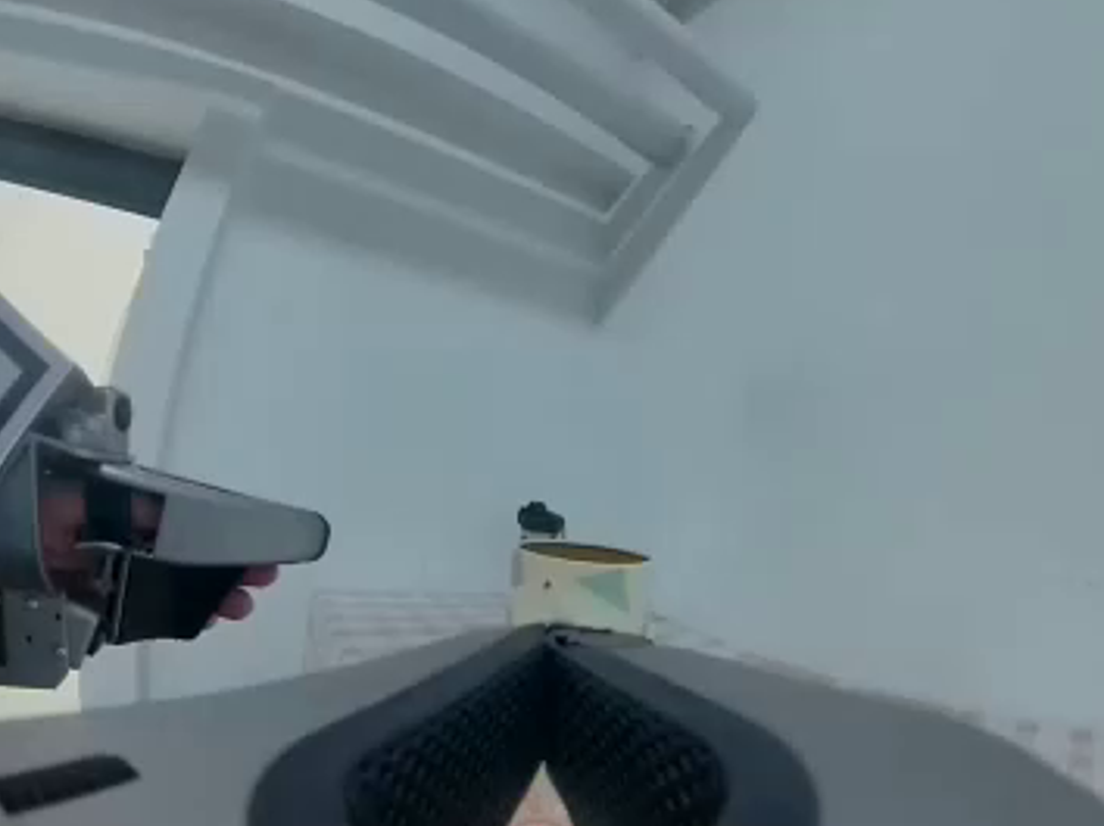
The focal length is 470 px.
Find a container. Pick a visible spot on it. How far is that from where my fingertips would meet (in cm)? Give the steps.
Where the fingertips would meet: pixel (514, 609), depth ≈ 10.7 cm
Container: pixel (578, 584), depth ≈ 49.7 cm
Forward = object depth - fingertip depth = 49.7 - 10.7 = 39.0 cm
Right of the fingertips ≈ 4.5 cm
Down from the fingertips ≈ 16.5 cm
Straight-line distance = sqrt(forward^2 + right^2 + down^2) = sqrt(39.0^2 + 4.5^2 + 16.5^2) = 42.6 cm
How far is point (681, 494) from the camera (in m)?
0.943
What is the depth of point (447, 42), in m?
1.006
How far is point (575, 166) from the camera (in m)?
1.272
